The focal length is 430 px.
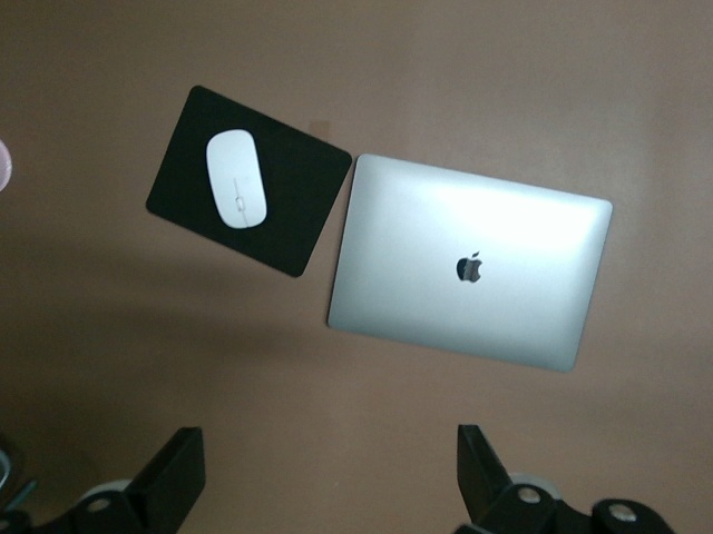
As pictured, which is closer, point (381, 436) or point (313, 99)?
point (313, 99)

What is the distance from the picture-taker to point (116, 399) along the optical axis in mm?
545

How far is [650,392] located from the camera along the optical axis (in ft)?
1.74

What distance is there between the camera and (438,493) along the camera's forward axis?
0.55 metres

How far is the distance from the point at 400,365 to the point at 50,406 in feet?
1.48

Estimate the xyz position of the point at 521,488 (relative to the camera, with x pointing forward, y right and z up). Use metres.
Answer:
(0.107, 0.041, -0.054)

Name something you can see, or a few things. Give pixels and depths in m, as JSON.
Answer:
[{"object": "silver-grey laptop", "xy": [468, 261], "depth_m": 0.510}]

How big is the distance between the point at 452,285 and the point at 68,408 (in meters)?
0.51

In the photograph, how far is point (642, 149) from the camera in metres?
0.50

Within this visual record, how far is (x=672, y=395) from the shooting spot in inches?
20.82

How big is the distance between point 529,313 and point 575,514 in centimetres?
43.8

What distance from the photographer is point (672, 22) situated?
481 millimetres

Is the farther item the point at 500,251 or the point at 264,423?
the point at 264,423

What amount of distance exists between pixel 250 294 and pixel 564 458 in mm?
445

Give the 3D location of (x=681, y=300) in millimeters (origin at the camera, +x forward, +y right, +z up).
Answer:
(516, 387, -35)

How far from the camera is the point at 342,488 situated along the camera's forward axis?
0.55 meters

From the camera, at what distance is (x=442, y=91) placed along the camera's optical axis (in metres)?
0.49
